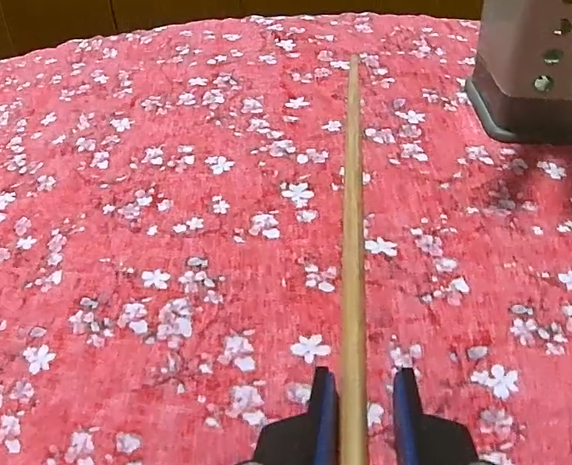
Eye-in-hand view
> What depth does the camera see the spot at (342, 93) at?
23.5cm.
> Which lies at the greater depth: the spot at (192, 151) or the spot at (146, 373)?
The spot at (192, 151).
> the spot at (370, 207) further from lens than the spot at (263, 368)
Yes.
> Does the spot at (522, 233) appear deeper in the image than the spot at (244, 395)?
Yes.
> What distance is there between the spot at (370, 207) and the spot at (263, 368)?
7.4cm.
